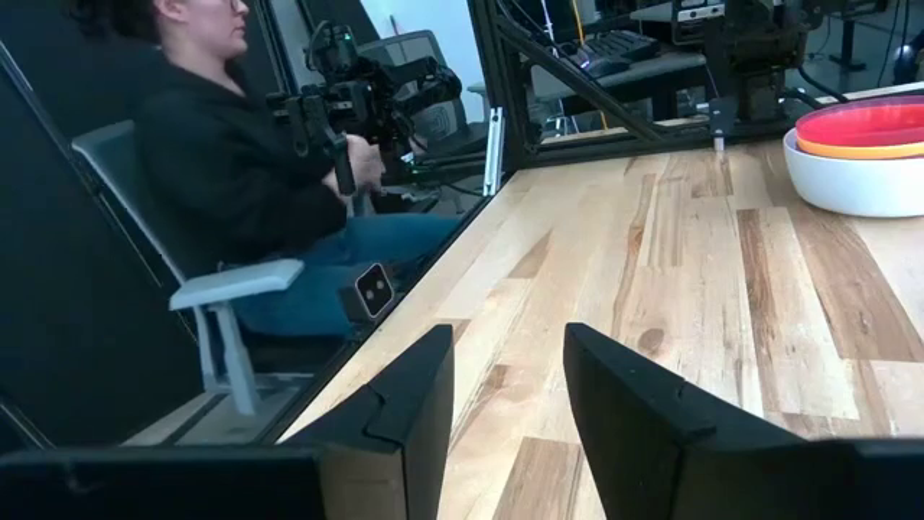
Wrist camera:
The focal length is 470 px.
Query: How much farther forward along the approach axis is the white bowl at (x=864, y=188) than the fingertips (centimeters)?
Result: Close to 29.6 centimeters.
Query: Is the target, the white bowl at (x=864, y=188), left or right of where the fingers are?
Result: Right!
